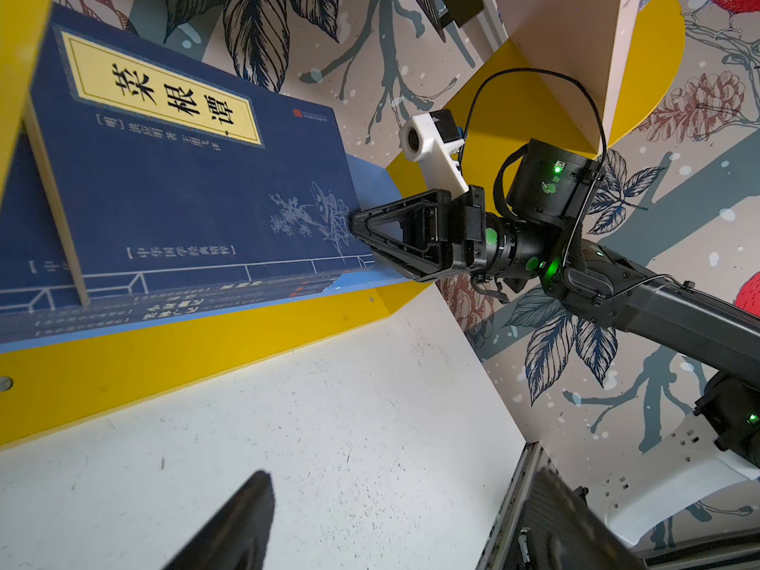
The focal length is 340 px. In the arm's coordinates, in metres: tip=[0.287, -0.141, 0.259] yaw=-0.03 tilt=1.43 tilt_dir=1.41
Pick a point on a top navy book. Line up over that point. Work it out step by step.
Top navy book: pixel (194, 169)
Where the gripper would land: below the image
Error right in the image ≈ -0.103 m
Error up in the image ≈ 0.139 m
Image right, in the arm's axes = (cos(yaw), sin(yaw)) = (cos(-0.03), sin(-0.03)) = (1.000, -0.030)
Image up, in the arm's axes = (-sin(yaw), cos(yaw)) = (0.030, 1.000)
Move = error right · image right + error up · image up = -0.103 · (1.000, -0.030) + 0.139 · (0.030, 1.000) = (-0.099, 0.142) m
Target = tip + move = (0.287, -0.141) + (-0.099, 0.142) = (0.188, 0.001) m
Distance to move = √((-0.099)² + 0.142²) = 0.173 m
Lined up to begin with (within 0.02 m)? 0.173 ≥ 0.02, so no
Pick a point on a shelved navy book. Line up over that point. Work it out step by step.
Shelved navy book: pixel (28, 302)
Where the gripper would land: below the image
Error right in the image ≈ -0.110 m
Error up in the image ≈ 0.051 m
Image right, in the arm's axes = (cos(yaw), sin(yaw)) = (cos(-0.03), sin(-0.03)) = (1.000, -0.030)
Image up, in the arm's axes = (-sin(yaw), cos(yaw)) = (0.030, 1.000)
Move = error right · image right + error up · image up = -0.110 · (1.000, -0.030) + 0.051 · (0.030, 1.000) = (-0.108, 0.054) m
Target = tip + move = (0.287, -0.141) + (-0.108, 0.054) = (0.179, -0.087) m
Distance to move = √((-0.108)² + 0.054²) = 0.121 m
Lined up to begin with (within 0.02 m)? 0.121 ≥ 0.02, so no
